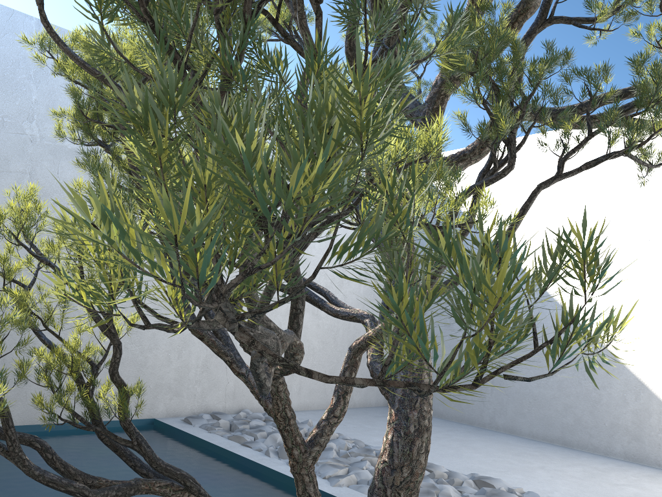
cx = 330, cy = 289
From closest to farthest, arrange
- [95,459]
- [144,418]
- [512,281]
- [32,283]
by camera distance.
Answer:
[512,281]
[32,283]
[95,459]
[144,418]

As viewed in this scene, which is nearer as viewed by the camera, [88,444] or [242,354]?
[88,444]

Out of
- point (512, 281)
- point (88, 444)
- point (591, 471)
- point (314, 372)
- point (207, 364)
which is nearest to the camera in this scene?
point (512, 281)

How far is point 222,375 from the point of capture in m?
4.89

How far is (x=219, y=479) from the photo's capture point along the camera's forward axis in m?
3.19

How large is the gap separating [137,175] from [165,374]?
3.42m

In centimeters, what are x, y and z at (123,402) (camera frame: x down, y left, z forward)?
(30, 56, 154)

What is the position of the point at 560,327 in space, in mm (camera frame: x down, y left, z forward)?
(22, -134, 332)

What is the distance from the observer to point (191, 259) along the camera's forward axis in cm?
25

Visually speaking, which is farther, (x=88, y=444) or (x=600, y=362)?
(x=600, y=362)

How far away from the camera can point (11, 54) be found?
378 cm

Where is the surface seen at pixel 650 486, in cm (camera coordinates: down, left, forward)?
(126, -204, 366)

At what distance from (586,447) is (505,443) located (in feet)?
2.13

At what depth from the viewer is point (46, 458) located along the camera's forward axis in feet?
4.42

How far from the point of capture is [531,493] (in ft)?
10.2

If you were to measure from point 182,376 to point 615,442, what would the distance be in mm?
3476

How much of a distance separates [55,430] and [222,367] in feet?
4.52

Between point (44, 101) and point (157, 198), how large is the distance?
4363mm

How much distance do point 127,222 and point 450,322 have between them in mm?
5714

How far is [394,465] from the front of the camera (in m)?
1.91

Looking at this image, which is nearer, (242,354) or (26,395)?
(26,395)

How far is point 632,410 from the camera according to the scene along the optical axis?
4.42 metres

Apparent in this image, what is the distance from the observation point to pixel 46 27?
50.0 inches
